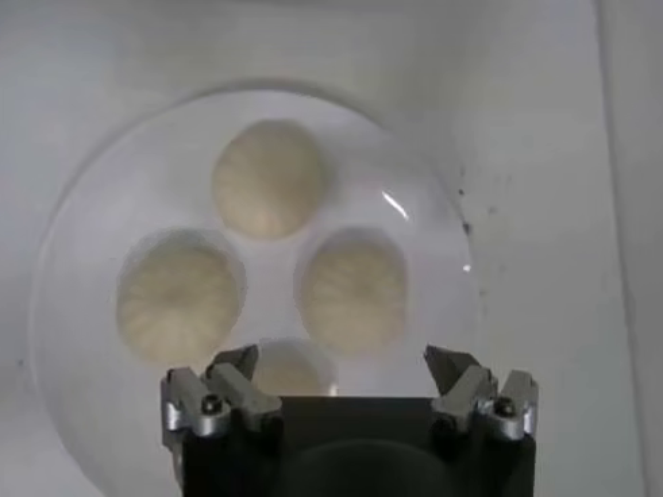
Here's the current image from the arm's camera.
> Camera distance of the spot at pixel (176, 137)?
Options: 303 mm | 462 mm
303 mm
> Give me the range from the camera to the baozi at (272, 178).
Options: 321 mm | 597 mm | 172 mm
321 mm
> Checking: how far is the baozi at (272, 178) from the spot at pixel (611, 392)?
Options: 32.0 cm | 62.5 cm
32.0 cm
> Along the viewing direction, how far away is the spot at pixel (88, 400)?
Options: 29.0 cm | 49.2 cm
29.0 cm
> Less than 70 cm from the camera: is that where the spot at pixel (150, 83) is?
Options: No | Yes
Yes
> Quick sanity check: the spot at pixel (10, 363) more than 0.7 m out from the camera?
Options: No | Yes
No
